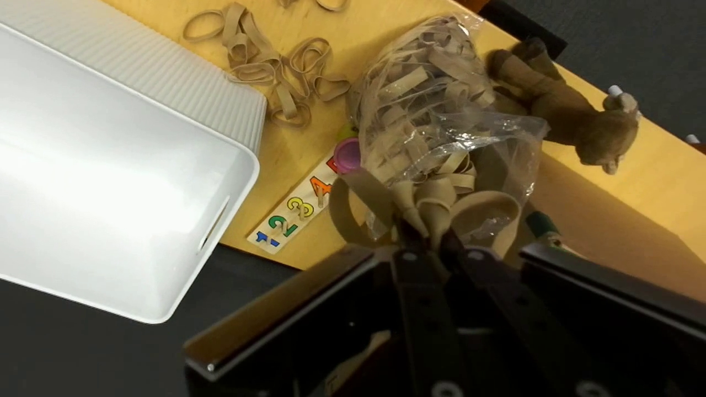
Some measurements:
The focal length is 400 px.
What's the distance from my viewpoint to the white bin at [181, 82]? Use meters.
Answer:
I'd estimate 0.393 m.
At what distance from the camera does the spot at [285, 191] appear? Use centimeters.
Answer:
58.2 cm or so.
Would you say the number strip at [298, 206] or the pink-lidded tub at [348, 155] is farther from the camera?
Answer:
The number strip is more distant.
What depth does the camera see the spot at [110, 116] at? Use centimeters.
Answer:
Close to 50.6 cm.
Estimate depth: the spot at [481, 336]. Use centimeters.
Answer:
9.6 cm, roughly.
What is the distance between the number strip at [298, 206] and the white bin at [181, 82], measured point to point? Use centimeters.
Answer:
About 24.9 cm.
